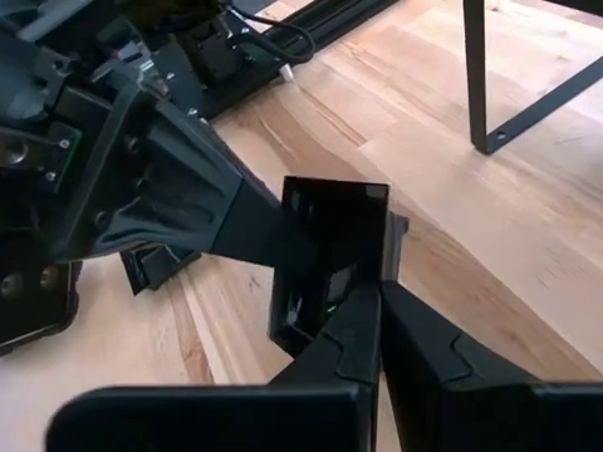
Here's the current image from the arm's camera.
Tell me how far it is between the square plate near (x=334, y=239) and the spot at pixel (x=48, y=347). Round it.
About 31 cm
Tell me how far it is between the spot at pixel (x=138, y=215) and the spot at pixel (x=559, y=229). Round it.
About 22 cm
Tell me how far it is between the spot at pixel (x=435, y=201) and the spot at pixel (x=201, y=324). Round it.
About 18 cm
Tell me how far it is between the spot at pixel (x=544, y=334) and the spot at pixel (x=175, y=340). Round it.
About 24 cm
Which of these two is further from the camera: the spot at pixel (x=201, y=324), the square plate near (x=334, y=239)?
The spot at pixel (x=201, y=324)
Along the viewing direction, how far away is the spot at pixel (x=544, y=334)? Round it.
About 20 cm
